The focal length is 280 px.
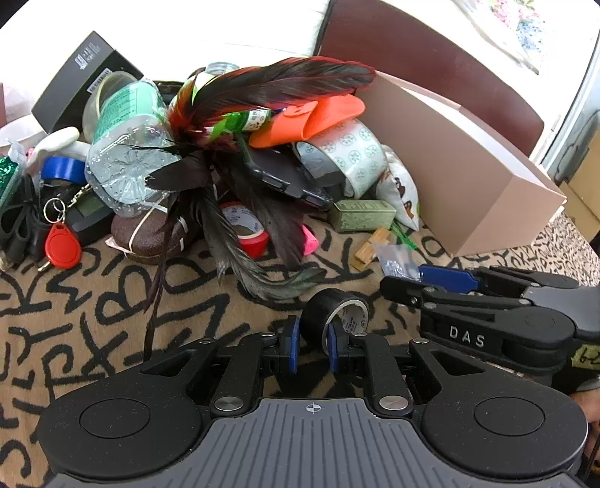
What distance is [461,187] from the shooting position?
0.26 metres

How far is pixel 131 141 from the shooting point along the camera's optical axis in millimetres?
122

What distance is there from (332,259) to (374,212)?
6.7 centimetres

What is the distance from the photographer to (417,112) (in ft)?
0.98

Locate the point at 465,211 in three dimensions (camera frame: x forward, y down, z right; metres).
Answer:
(0.263, -0.046, 0.163)

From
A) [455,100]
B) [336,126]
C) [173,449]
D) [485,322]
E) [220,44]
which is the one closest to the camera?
[173,449]

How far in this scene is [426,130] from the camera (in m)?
0.29

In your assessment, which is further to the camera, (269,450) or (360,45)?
(360,45)

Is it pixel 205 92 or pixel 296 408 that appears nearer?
pixel 296 408

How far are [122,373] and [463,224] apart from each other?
305 mm

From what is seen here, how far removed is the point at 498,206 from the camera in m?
0.23

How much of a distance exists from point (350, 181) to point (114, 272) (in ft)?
0.68

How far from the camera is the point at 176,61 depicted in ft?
0.91

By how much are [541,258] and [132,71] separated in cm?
67.1

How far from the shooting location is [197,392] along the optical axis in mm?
69

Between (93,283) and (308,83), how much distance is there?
0.18 meters

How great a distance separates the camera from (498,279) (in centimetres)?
18.7

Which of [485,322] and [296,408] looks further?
[485,322]

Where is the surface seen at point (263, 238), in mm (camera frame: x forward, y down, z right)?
(198, -12, -34)

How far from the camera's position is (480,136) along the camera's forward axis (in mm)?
456

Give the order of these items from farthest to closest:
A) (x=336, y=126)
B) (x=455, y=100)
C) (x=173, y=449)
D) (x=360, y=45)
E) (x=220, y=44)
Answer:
(x=455, y=100)
(x=360, y=45)
(x=220, y=44)
(x=336, y=126)
(x=173, y=449)

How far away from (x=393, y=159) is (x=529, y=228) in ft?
0.84

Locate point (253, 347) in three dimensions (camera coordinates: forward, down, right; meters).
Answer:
(0.092, 0.032, -0.020)
